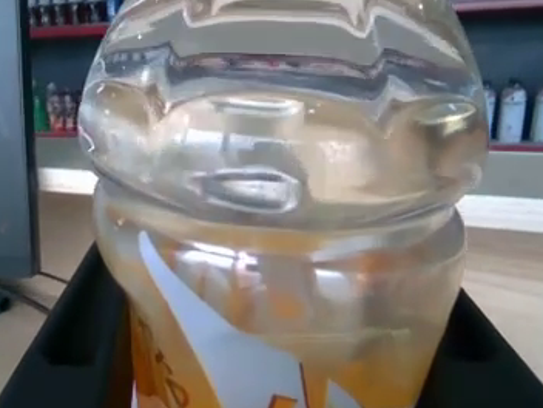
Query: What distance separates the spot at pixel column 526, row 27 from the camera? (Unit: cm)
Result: 154.3cm
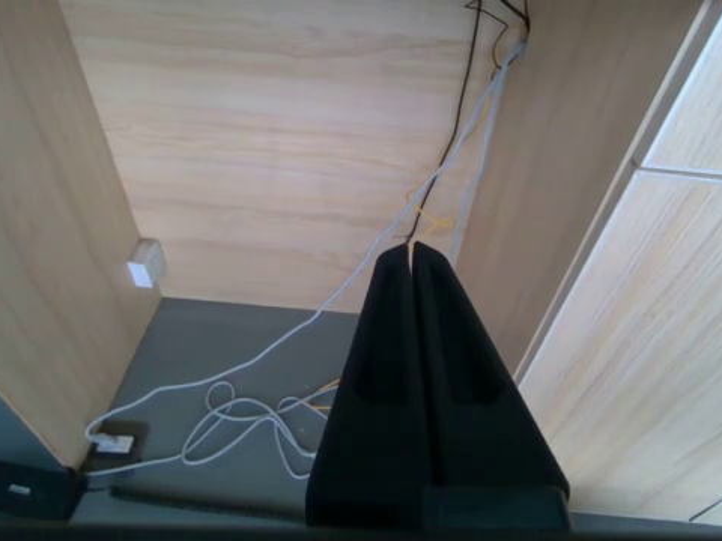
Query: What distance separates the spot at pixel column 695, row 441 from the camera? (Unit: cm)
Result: 70.2cm
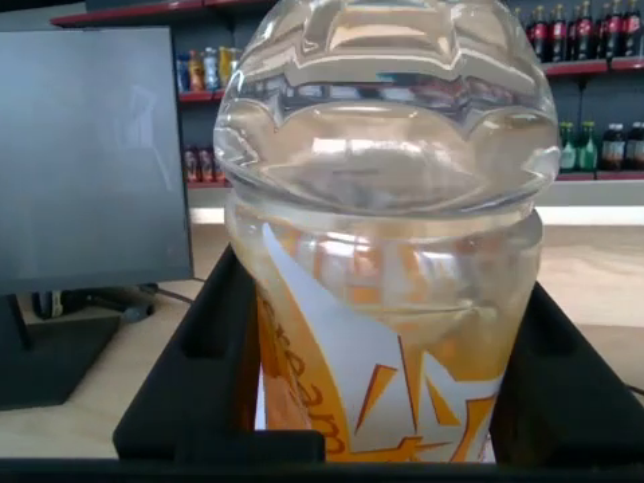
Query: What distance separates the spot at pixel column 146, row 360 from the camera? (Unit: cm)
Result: 52.9cm
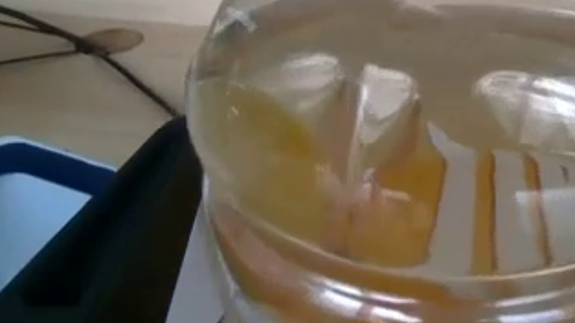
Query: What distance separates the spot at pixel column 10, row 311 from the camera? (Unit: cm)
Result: 8.0cm
